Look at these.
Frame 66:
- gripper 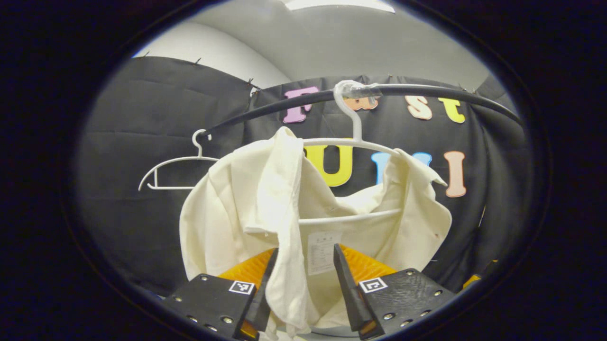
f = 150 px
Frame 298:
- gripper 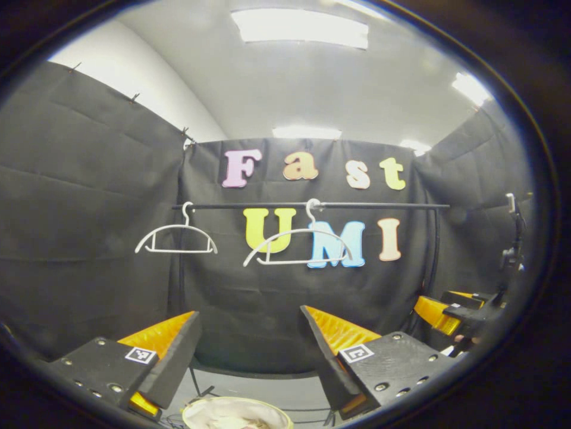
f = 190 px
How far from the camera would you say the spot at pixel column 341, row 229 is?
Around 116.1 cm.

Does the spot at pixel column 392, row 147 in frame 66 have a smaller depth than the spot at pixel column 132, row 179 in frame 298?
Yes.

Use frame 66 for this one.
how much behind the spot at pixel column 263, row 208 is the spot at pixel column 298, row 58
Around 171.7 cm.

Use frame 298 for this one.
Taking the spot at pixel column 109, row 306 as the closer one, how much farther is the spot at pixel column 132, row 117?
Around 23.2 cm.

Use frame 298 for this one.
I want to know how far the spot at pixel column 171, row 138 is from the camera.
Around 122.0 cm.

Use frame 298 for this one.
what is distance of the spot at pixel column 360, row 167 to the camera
Around 123.5 cm.

